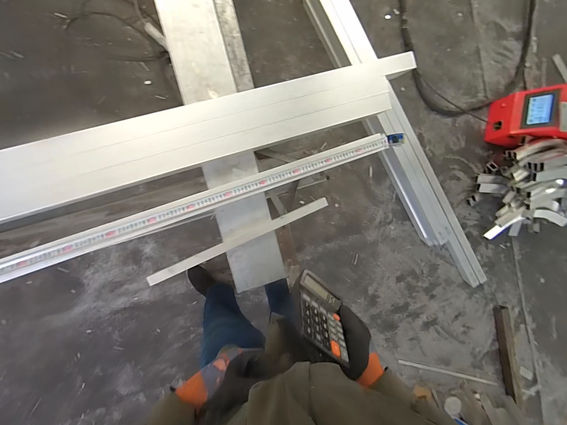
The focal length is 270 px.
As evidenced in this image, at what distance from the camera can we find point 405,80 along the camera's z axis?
151.1 cm

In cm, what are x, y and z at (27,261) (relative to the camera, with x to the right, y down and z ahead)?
(-57.4, 11.0, 60.1)

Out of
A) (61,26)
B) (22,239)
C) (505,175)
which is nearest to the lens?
(22,239)

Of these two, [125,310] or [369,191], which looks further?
[369,191]

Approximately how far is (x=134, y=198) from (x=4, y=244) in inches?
12.10

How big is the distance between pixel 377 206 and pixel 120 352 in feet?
4.78

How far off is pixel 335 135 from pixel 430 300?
109.0 centimetres

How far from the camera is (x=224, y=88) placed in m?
0.74

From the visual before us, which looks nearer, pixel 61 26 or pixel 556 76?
pixel 61 26

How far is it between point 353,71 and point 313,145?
0.66m

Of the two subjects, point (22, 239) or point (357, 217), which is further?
point (357, 217)

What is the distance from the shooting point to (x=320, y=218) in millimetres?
1443

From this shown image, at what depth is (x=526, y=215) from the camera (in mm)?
1427

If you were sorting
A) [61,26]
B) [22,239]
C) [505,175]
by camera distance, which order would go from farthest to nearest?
[505,175] → [61,26] → [22,239]

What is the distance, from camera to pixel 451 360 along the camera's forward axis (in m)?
1.58

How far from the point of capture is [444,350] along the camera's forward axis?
5.136 feet

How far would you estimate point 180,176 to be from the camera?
52.51 inches

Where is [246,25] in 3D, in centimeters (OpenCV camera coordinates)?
(-17.5, -87.5, 127.4)

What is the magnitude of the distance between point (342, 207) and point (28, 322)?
4.942ft

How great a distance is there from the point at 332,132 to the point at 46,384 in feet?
5.66

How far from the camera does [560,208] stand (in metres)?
1.47

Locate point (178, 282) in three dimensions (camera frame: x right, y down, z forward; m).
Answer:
(-0.516, 0.347, 1.329)

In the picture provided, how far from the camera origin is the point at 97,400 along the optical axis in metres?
1.19
